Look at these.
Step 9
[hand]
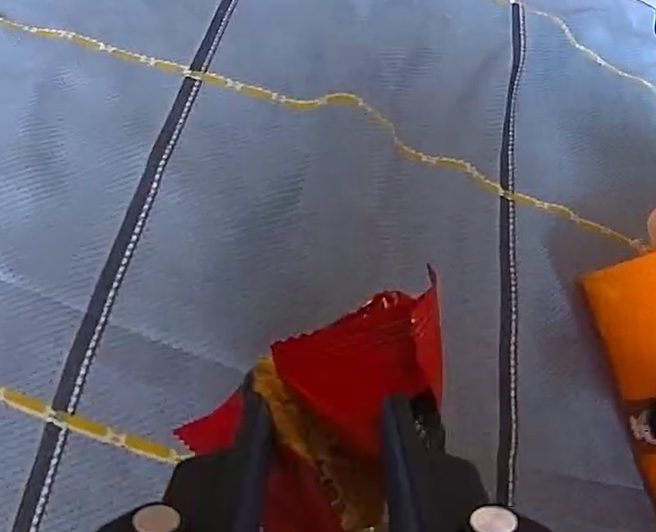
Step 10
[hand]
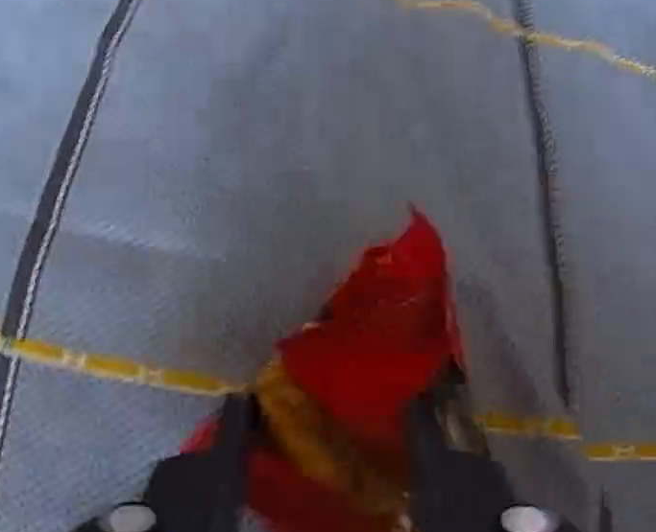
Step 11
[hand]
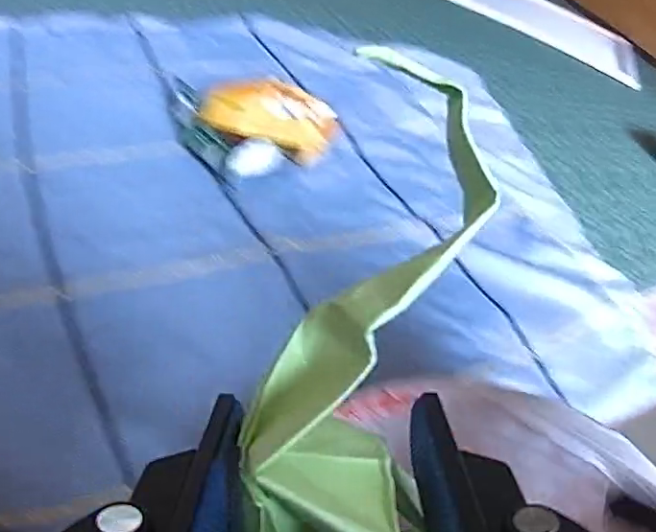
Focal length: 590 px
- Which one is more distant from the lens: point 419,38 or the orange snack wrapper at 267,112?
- Point 419,38 is farther.
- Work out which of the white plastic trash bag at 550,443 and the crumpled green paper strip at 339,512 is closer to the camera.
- The crumpled green paper strip is closest.
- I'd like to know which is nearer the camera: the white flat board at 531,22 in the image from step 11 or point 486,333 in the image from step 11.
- That would be point 486,333 in the image from step 11.
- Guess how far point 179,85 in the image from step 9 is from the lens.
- 24.3 cm.
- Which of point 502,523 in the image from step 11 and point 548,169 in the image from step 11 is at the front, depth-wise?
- point 502,523 in the image from step 11
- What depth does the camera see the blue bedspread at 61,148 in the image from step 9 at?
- 21.1 cm or so.
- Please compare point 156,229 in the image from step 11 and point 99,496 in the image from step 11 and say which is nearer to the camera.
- That would be point 99,496 in the image from step 11.
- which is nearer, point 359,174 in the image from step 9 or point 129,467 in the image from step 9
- I'd say point 129,467 in the image from step 9.
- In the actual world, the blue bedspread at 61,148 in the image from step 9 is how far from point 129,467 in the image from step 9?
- Somewhere around 12.5 cm.
